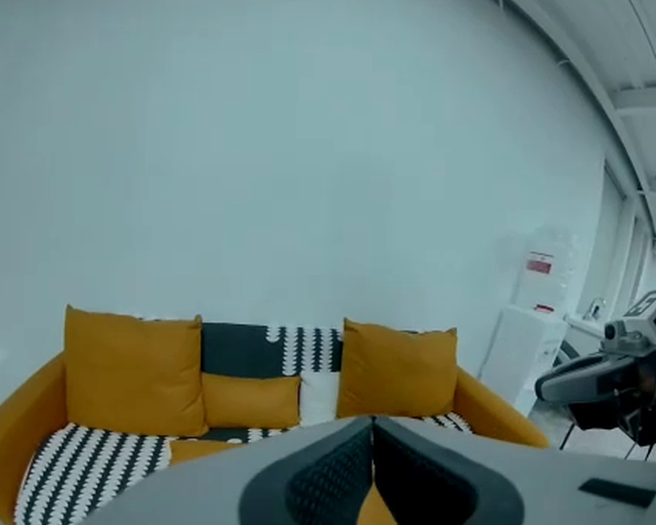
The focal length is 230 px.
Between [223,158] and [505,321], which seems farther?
[505,321]

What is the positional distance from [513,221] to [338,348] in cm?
114.4

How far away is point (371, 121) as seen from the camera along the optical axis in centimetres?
84.6

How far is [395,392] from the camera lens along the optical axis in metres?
0.71

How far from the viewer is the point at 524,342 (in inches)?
35.59

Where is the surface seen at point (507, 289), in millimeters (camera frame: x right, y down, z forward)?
(1030, 127, 1103)

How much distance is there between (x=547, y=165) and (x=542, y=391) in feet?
5.38

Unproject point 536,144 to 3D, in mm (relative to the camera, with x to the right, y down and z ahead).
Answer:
(1185, -770, 1014)

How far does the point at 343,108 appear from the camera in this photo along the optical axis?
0.82 metres

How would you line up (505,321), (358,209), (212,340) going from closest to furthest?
1. (212,340)
2. (358,209)
3. (505,321)

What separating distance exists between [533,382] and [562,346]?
0.79 m

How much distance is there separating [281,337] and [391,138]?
2.864 feet

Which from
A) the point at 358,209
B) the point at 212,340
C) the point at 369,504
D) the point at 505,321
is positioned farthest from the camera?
the point at 505,321

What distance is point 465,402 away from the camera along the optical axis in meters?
0.74

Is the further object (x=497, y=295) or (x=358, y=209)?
(x=497, y=295)

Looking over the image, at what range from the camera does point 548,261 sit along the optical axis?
88.4 cm

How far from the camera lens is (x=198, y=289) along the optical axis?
800 millimetres

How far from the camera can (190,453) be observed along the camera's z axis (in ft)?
1.39

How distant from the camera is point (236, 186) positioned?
2.592 feet

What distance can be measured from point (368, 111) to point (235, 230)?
0.66 metres

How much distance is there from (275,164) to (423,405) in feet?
3.42

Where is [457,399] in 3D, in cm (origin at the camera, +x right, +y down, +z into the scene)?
(54.2, 57.6, 78.1)

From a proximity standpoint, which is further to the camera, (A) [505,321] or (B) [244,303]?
(A) [505,321]
